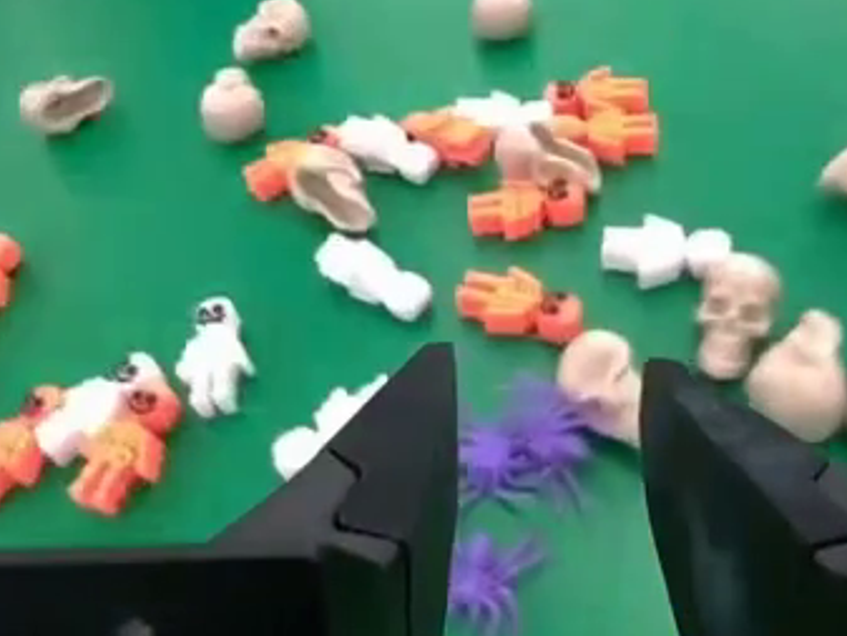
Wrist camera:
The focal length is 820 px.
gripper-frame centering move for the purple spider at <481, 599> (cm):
0.9 to the left, then 8.3 down
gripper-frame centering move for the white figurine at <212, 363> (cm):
8.3 to the left, then 5.1 down
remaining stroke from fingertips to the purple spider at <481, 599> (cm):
4.9
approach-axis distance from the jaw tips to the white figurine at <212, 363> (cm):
10.3
